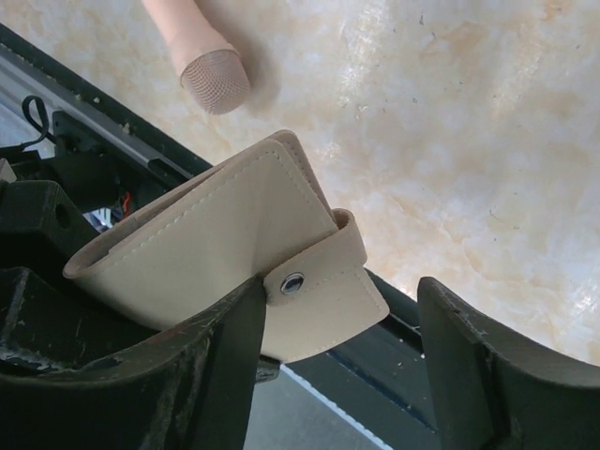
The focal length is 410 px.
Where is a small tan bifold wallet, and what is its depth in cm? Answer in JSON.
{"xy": [244, 224], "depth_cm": 12.5}
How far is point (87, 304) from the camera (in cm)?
12.0
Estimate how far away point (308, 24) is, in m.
0.28
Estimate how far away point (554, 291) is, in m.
0.26
